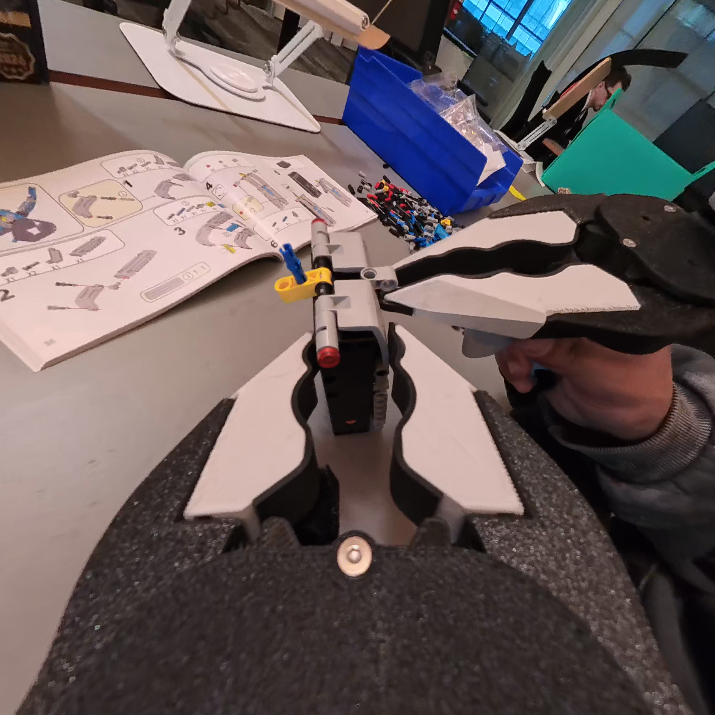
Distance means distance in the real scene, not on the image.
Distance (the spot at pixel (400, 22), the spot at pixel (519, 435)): 22.7 in.
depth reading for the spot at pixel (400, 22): 16.2 in.
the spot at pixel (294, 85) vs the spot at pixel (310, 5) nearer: The spot at pixel (310, 5).
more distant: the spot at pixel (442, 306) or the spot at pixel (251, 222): The spot at pixel (251, 222).
